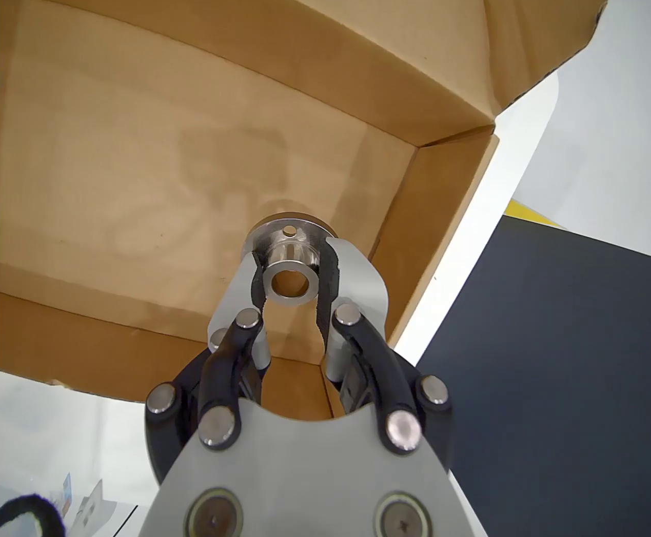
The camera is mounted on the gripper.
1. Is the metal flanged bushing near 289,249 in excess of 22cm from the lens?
No
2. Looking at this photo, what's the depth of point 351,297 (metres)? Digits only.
0.100
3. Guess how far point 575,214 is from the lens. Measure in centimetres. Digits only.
119.0
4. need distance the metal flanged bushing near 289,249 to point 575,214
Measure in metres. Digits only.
1.676
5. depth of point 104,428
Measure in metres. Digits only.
0.223
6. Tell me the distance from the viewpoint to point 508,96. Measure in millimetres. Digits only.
113
